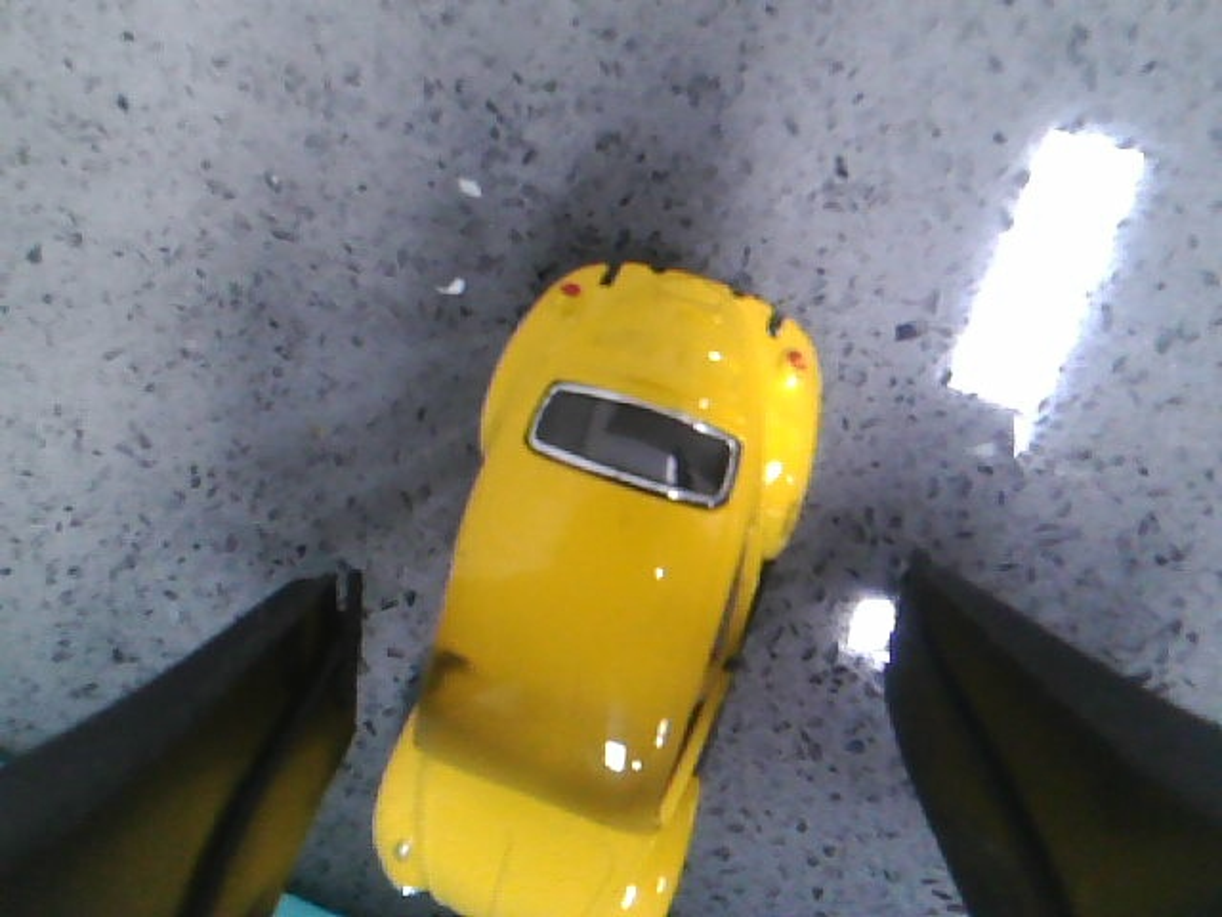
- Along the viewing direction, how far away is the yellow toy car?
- 11.5 cm.
